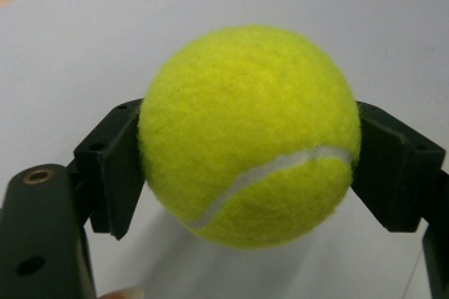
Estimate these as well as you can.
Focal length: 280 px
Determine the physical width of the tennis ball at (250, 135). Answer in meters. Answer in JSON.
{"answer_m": 0.064}
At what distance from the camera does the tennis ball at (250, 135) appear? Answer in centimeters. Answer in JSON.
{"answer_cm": 6.6}
